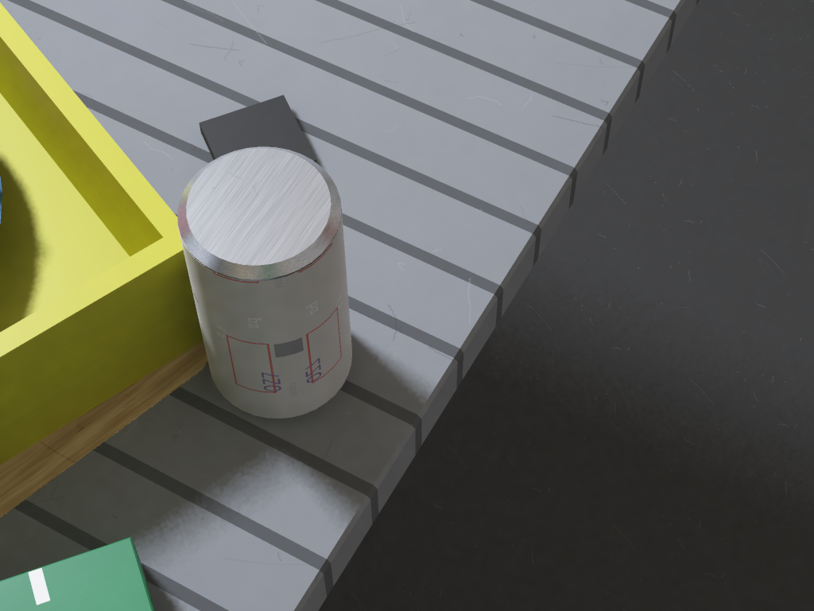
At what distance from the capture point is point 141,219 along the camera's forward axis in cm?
70.3

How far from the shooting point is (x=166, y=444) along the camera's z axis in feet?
2.353

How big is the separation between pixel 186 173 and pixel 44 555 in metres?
0.211

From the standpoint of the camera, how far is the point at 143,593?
65.0 centimetres

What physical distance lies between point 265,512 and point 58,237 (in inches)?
7.13

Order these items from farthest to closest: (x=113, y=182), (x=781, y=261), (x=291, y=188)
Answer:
1. (x=781, y=261)
2. (x=113, y=182)
3. (x=291, y=188)

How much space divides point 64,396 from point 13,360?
48 millimetres

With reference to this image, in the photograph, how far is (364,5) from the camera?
860 millimetres

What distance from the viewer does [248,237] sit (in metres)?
0.629

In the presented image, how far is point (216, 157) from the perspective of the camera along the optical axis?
0.795m

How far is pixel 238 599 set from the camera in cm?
67.7

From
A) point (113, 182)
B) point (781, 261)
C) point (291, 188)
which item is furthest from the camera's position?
point (781, 261)

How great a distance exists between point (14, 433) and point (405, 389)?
17.6 centimetres

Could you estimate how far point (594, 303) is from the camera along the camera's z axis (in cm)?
179.6

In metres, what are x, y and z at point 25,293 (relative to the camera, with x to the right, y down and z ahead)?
(-0.182, -0.006, 0.758)

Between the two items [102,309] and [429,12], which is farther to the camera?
[429,12]

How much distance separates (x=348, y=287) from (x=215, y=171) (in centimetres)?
13.4

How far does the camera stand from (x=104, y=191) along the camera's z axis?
2.420 feet

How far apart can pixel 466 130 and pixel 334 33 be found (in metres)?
0.096

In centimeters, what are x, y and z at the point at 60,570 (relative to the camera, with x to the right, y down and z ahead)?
(-14.3, 10.9, 65.6)

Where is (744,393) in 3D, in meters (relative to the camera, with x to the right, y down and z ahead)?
(0.367, 0.096, 1.732)

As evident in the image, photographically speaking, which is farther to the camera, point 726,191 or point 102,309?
point 726,191
